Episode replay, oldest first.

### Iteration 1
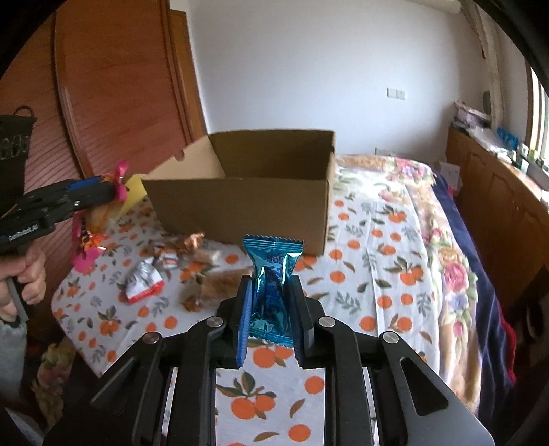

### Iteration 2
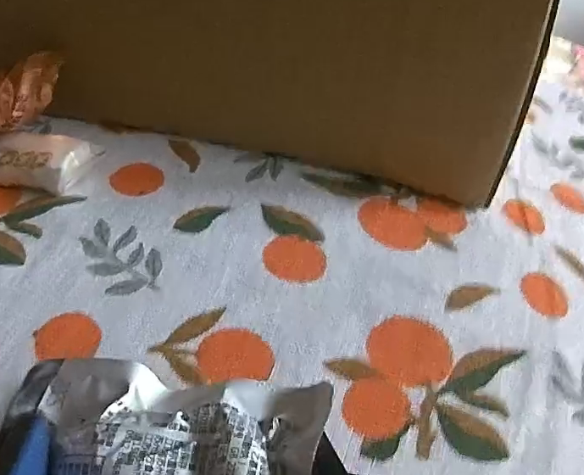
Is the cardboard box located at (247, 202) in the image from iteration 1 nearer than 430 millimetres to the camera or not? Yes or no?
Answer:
Yes.
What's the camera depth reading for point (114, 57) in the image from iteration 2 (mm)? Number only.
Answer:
189
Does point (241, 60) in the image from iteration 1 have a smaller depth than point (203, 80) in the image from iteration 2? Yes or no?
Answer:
No.
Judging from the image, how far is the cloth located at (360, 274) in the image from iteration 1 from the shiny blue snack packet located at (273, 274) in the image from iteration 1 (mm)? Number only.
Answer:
197
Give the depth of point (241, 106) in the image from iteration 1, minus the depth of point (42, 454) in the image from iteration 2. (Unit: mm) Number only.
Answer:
1799
